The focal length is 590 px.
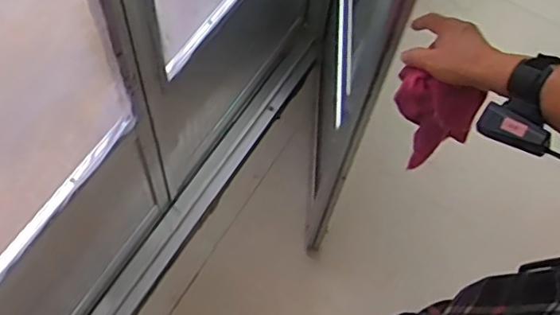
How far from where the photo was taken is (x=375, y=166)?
1474 mm

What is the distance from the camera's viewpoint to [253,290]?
4.816ft

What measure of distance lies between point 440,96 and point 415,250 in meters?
0.86

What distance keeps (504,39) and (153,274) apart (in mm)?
1339

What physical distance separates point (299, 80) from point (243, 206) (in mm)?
415

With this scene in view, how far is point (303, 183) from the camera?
1.63m

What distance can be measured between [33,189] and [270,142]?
2.427 ft

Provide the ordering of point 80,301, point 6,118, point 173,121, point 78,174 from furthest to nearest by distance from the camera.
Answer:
point 6,118, point 173,121, point 80,301, point 78,174

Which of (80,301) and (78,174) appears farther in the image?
(80,301)

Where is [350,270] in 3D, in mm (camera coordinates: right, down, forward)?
(177, 285, 1492)

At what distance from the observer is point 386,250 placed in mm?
1489

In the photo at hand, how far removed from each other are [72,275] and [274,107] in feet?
2.30

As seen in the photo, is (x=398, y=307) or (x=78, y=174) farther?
(x=398, y=307)

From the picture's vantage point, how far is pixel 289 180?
1628mm

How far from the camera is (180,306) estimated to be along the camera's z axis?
4.664ft

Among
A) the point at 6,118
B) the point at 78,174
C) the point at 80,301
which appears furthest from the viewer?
the point at 6,118

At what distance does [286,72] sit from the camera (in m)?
1.75

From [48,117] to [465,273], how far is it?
4.153 ft

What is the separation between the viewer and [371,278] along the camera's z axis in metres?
1.48

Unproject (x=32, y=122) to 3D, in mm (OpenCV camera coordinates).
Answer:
(-744, -106, 1780)

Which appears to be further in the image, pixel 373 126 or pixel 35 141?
pixel 35 141

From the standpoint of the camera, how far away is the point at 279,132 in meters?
1.68

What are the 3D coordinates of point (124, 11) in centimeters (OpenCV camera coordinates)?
(-23.2, -21.8, 88.5)
